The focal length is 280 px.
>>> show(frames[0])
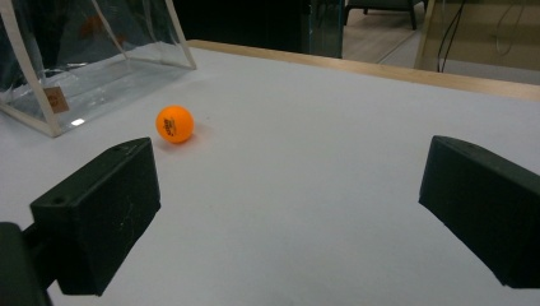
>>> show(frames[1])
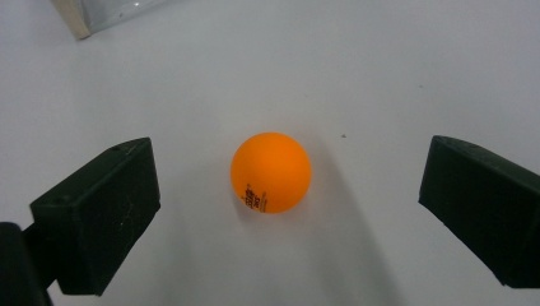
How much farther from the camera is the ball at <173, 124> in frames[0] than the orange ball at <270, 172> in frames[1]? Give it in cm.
16.6 cm.
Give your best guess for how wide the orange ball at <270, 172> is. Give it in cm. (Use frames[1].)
3.9 cm.
